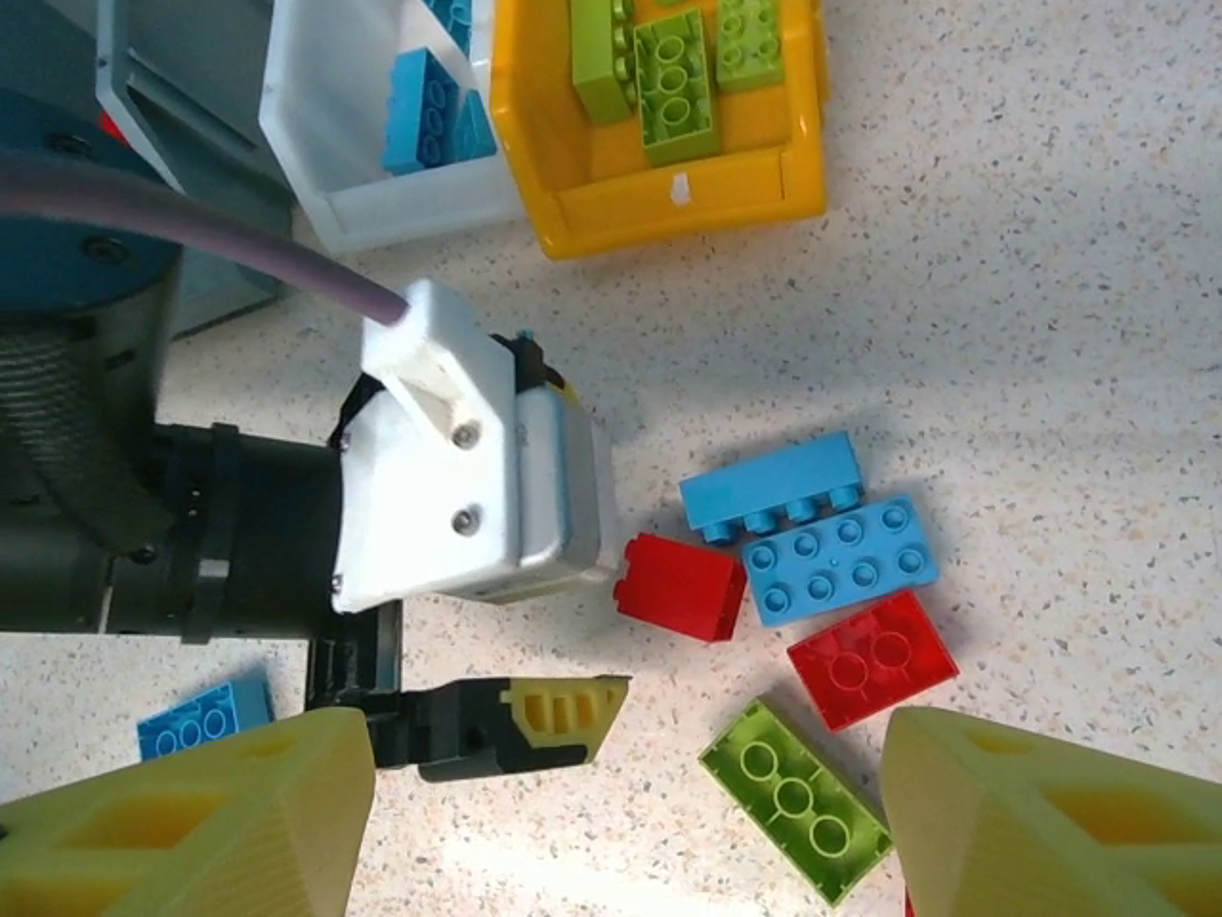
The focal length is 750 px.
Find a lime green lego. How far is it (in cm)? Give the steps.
Location: (804, 807)
Opposite edges: (764, 832), (832, 770)
Apparent span = sqrt((832 - 764)^2 + (832 - 770)^2) = 92 px
True span ≈ 3.2 cm
Distance from the camera = focal length * true span / apparent span = 750 * 3.2 / 92 = 26.1 cm
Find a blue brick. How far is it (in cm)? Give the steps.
Location: (860, 554)
Opposite edges: (750, 586), (924, 536)
Apparent span = sqrt((924 - 750)^2 + (586 - 536)^2) = 181 px
True span ≈ 6.3 cm
Distance from the camera = focal length * true span / apparent span = 750 * 6.3 / 181 = 26.1 cm
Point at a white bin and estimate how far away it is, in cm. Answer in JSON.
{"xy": [333, 48], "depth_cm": 37.1}
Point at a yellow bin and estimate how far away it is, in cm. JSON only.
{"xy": [596, 199], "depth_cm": 30.4}
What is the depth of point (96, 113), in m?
0.469
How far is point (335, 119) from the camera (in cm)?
37.0
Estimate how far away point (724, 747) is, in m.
0.270
